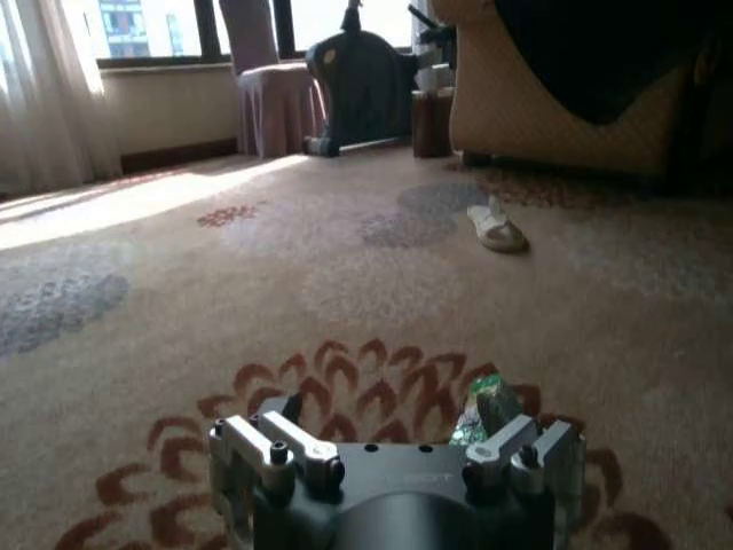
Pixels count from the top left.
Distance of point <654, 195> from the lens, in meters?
1.105 meters.
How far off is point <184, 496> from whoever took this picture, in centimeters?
39.1 centimeters.
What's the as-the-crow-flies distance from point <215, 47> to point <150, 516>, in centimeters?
302.4 centimeters.
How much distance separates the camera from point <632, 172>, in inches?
45.6 inches.
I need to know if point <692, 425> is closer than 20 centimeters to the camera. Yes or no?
No.
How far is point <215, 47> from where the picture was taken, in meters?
2.825 meters.
